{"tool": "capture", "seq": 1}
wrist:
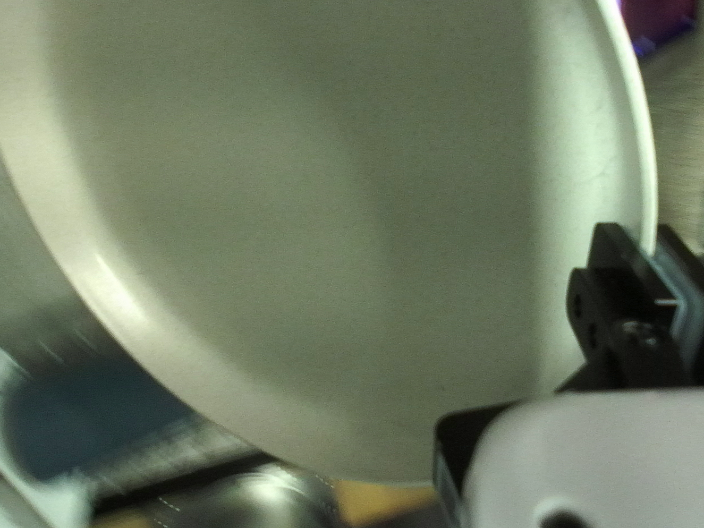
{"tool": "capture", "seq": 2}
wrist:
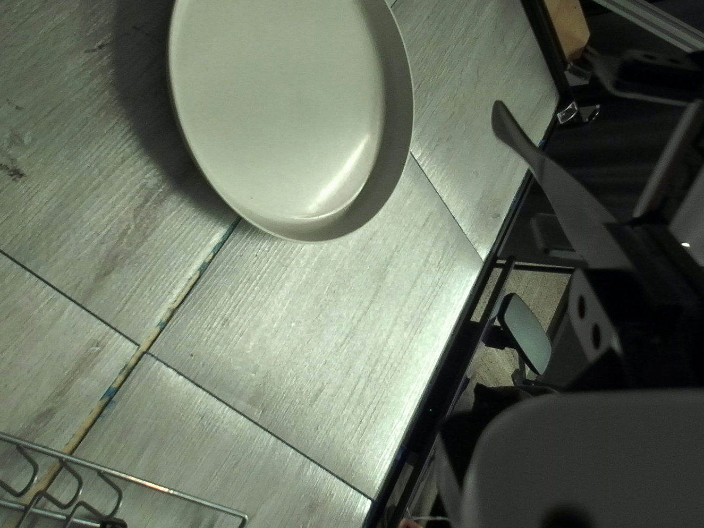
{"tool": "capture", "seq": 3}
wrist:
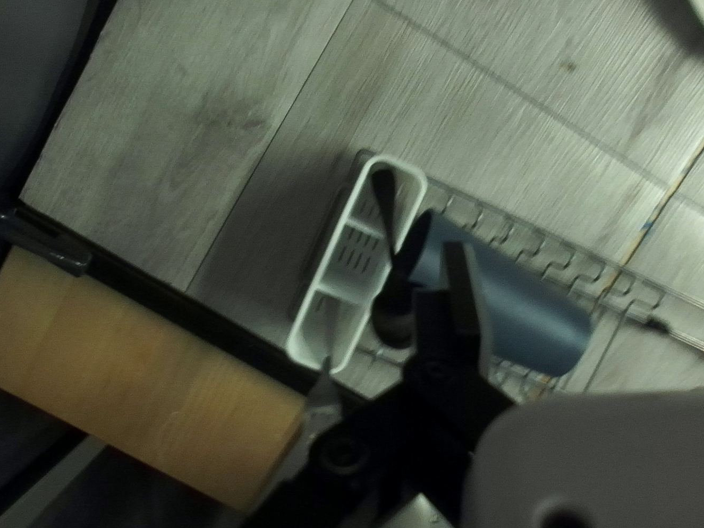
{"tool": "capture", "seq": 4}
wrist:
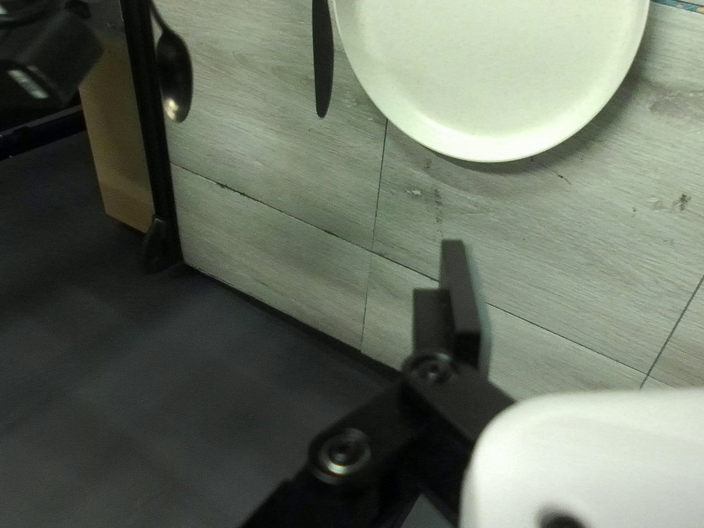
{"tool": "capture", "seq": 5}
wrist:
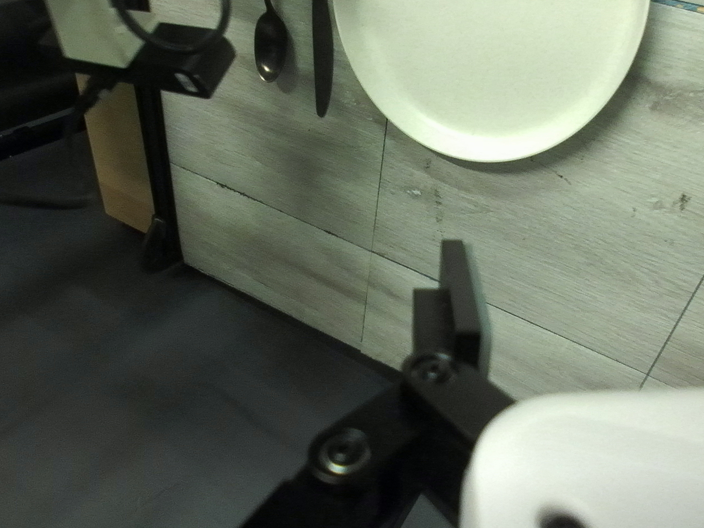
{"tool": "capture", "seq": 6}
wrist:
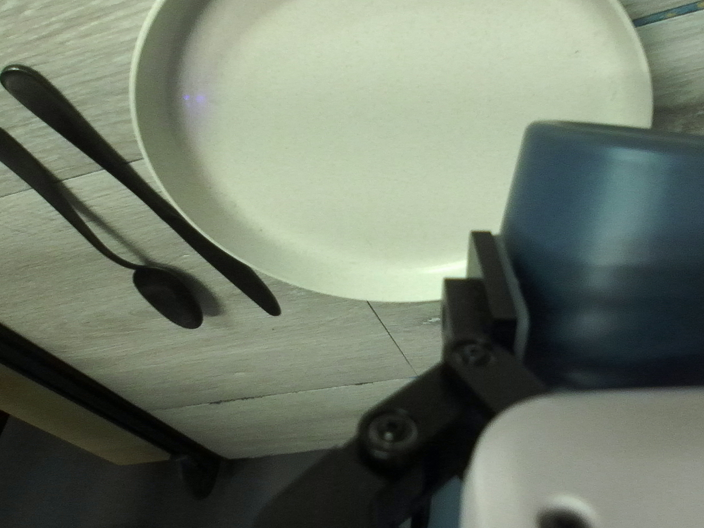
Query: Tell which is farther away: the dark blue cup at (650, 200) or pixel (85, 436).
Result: pixel (85, 436)
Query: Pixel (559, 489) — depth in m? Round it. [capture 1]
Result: 0.07
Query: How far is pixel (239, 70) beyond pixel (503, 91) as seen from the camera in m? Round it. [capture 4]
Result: 0.16
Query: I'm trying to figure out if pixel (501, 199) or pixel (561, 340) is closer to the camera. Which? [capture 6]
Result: pixel (561, 340)
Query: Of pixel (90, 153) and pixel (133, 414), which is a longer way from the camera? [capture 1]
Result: pixel (133, 414)
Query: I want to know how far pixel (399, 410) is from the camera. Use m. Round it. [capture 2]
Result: 0.61
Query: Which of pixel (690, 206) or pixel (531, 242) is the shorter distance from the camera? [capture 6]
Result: pixel (690, 206)
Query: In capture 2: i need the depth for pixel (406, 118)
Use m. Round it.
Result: 0.56
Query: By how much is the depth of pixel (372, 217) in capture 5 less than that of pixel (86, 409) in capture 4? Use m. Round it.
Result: 0.09
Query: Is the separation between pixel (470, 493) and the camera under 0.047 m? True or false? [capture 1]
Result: False.
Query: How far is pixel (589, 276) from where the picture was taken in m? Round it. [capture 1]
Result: 0.14
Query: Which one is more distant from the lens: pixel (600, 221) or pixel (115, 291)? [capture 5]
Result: pixel (115, 291)
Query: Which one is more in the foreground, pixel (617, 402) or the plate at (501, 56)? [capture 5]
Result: pixel (617, 402)
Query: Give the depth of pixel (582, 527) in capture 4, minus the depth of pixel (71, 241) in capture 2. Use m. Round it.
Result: -0.31
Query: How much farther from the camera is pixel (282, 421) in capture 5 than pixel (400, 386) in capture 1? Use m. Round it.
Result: 0.53
